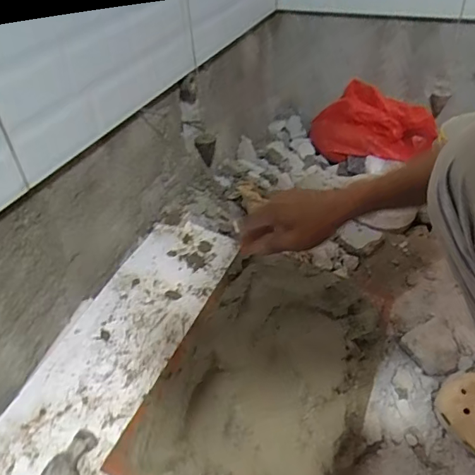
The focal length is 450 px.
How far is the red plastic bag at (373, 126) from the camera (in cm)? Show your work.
Edges: (309, 130), (437, 130)
Physical size: about 29.3 cm
Apparent size = 437 - 309 = 128 px
Distance = focal length * physical size / apparent size = 450 * 29.3 / 128 = 103.0 cm
